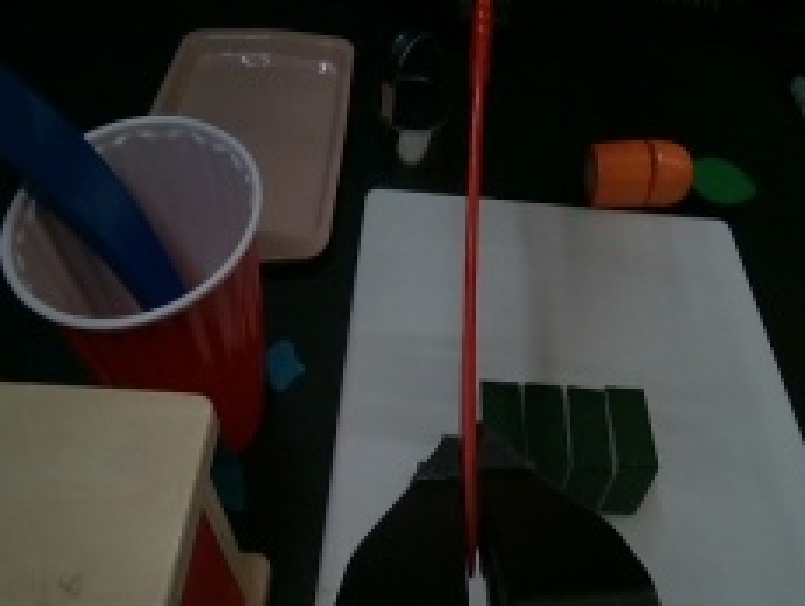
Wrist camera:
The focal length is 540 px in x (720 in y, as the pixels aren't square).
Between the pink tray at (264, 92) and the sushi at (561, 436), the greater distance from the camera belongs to the pink tray.
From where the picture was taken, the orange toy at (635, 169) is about 0.367 m away.
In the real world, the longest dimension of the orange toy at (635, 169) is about 0.072 m.
